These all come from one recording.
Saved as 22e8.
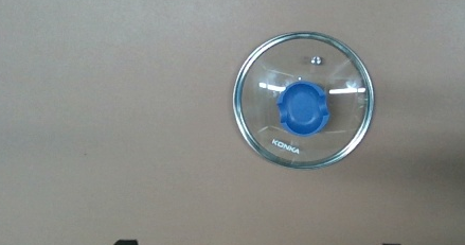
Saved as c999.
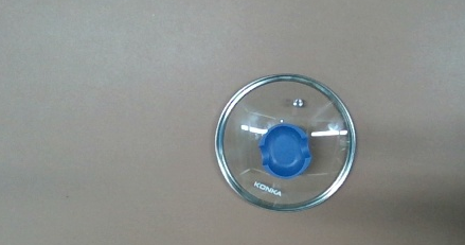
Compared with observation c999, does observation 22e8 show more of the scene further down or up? down
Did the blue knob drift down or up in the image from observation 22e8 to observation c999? down
